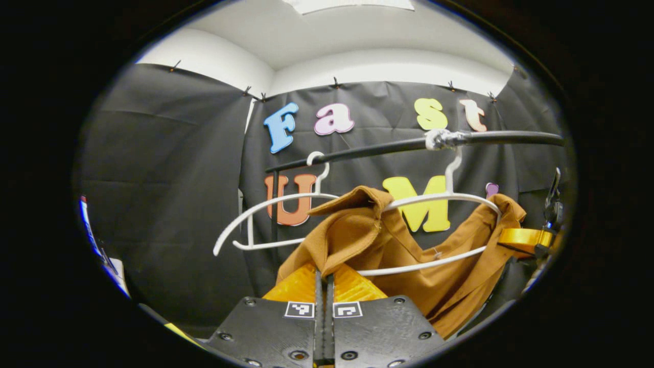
[request] depth from camera for point (253, 171)
Give it in centimetres. Answer in JSON.
[reply] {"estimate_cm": 87.4}
[request] depth from camera for point (322, 161)
Give it in centimetres. Answer in JSON.
[reply] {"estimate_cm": 29.6}
[request] depth from camera for point (435, 186)
Give it in centimetres. Answer in JSON.
[reply] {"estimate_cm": 60.8}
